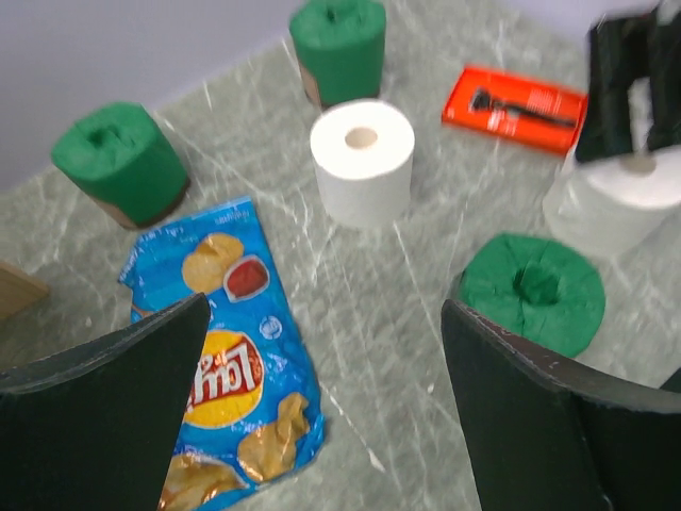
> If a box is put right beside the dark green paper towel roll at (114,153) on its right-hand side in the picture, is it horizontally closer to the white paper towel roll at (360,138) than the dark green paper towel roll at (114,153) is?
yes
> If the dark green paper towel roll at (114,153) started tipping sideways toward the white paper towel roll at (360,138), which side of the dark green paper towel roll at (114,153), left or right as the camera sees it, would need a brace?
right
